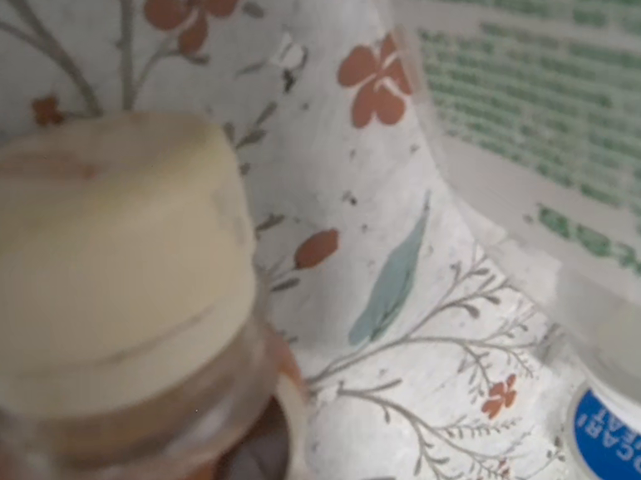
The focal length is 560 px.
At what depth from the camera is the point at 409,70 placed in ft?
0.28

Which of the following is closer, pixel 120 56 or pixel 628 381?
pixel 120 56

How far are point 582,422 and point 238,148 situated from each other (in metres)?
0.11

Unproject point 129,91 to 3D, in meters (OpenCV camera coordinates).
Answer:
(-0.025, -0.018, 0.069)

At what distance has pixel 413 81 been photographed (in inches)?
3.44

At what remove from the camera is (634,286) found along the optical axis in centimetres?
8.1

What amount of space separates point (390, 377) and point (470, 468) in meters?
0.06

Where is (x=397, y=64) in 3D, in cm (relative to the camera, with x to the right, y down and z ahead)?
(1.2, -2.7, 9.3)

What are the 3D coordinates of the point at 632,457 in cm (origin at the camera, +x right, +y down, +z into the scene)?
(6.7, 4.5, 13.9)

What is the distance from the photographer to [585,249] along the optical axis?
0.273ft

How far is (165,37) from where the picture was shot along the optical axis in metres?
0.07

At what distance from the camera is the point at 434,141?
98 mm

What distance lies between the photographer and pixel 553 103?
6.8 centimetres

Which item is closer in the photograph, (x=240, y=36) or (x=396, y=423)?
(x=240, y=36)

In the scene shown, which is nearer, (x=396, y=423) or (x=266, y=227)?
(x=266, y=227)

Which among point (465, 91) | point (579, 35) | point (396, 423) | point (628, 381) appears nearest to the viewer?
point (579, 35)

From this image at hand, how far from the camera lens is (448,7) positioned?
70mm

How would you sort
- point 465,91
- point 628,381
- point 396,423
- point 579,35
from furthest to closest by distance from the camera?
point 396,423 → point 628,381 → point 465,91 → point 579,35

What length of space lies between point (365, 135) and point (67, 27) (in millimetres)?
51

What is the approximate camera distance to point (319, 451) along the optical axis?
127mm

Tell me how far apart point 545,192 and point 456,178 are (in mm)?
19
